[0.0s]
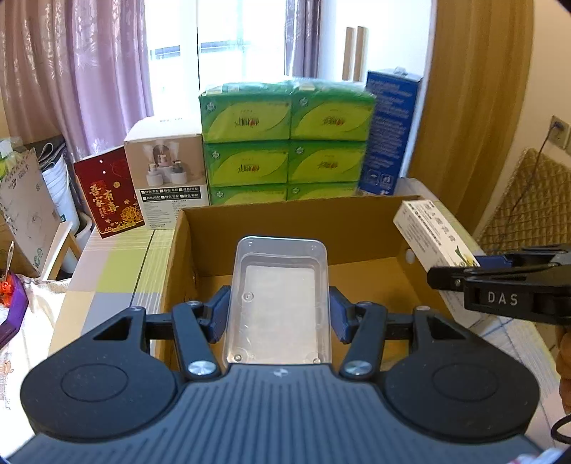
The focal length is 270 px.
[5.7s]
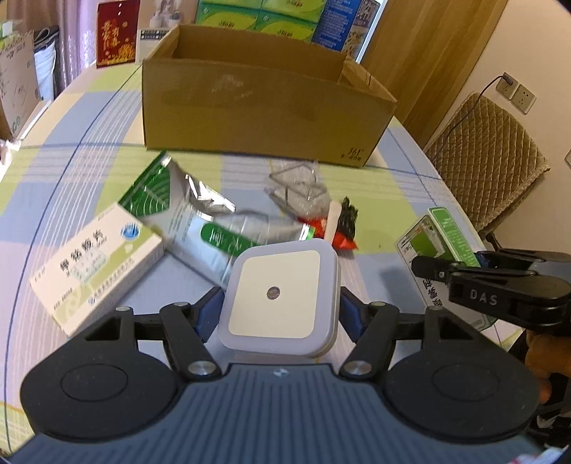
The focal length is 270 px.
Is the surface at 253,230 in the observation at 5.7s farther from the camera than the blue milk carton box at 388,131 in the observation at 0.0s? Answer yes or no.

No.

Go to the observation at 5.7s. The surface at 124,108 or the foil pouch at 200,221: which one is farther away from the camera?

surface at 124,108

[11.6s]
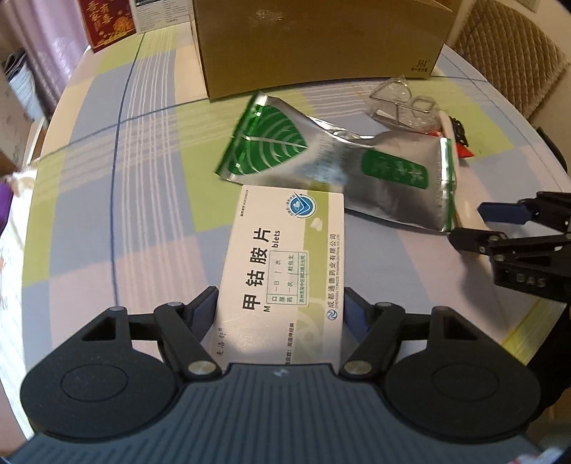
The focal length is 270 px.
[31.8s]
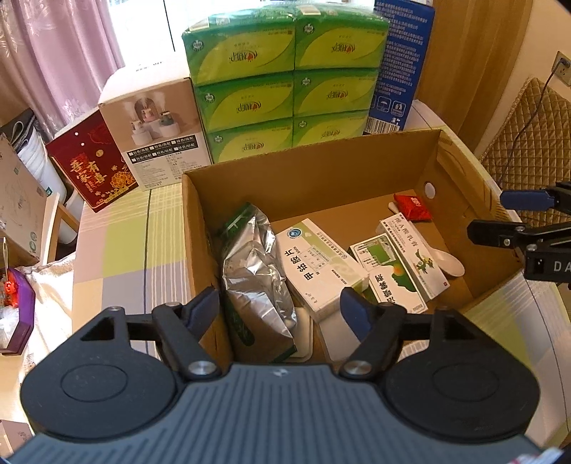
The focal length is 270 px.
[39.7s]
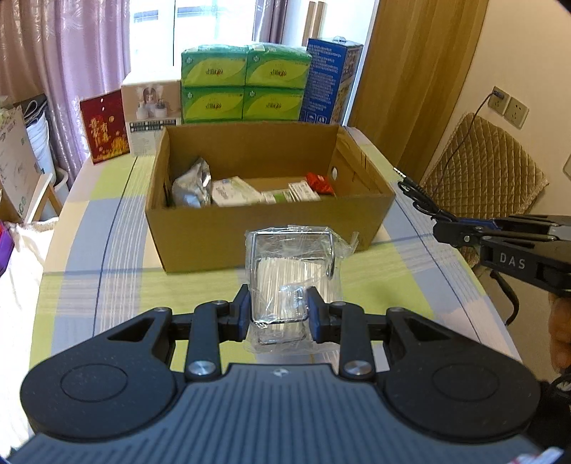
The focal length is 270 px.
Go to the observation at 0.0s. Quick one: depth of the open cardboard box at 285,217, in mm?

324

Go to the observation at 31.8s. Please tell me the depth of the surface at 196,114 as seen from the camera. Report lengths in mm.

276

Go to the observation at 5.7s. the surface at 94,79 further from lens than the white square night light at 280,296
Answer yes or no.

Yes.

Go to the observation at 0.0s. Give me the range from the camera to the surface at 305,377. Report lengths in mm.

61

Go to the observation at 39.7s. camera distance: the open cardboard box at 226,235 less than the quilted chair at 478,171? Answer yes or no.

Yes.

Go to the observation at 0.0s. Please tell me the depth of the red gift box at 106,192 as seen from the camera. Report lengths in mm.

359

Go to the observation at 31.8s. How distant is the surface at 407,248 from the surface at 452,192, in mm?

101

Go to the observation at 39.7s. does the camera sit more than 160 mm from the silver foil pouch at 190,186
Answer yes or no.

Yes.

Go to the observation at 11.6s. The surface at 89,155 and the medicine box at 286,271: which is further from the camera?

surface at 89,155

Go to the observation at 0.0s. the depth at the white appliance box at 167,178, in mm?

372

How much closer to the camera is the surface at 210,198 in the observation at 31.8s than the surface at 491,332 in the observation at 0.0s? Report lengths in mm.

47

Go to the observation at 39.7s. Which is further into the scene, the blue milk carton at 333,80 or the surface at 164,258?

blue milk carton at 333,80

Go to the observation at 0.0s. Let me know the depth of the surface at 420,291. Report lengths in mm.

345

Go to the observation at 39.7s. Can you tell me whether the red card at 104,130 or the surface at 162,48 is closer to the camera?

red card at 104,130

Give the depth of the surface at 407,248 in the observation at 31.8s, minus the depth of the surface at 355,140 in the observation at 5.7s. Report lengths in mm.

-57

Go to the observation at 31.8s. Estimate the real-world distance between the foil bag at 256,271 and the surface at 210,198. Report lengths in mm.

90

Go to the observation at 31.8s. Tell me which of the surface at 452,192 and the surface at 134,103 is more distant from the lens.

surface at 452,192

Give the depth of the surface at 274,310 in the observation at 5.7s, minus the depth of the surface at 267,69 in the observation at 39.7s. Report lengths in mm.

-299

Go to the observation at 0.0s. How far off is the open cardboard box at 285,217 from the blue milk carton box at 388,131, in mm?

241

